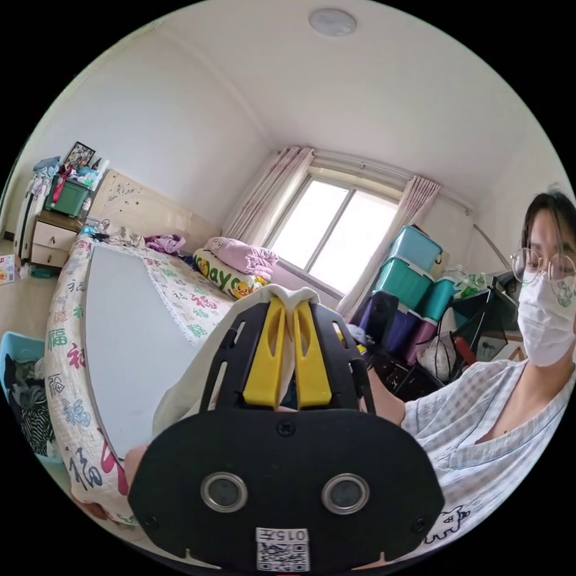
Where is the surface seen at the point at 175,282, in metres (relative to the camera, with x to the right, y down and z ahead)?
(-0.929, -0.055, 1.230)

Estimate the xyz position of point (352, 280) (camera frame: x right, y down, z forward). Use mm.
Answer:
(790, -98, 2016)

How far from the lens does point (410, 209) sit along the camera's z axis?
159.5cm

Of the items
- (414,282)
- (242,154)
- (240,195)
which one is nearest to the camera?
(414,282)

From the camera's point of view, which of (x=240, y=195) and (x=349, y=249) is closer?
(x=349, y=249)

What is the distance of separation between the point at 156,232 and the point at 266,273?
154.9cm

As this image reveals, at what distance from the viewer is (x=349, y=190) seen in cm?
218.3

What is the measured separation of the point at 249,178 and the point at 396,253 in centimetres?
261.0

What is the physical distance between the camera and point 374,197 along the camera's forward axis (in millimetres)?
2065

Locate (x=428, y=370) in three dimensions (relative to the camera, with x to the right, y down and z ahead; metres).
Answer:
(0.904, 0.517, 0.787)

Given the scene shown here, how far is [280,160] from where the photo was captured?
7.782 feet

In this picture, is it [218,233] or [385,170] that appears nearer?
[385,170]

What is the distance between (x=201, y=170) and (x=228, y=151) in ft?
1.668

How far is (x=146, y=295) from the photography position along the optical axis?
2.614 ft

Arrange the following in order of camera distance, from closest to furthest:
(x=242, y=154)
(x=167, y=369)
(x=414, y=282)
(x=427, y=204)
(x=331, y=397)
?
(x=331, y=397) → (x=167, y=369) → (x=414, y=282) → (x=427, y=204) → (x=242, y=154)

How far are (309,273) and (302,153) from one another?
1.918 m

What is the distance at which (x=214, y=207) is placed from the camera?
2398mm

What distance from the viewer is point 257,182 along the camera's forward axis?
2511mm

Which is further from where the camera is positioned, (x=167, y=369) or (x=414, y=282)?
(x=414, y=282)

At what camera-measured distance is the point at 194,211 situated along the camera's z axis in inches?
85.01

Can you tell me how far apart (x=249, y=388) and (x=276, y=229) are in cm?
263.6

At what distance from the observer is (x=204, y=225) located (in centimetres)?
236.3

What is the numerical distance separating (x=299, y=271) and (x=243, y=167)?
6.514 ft
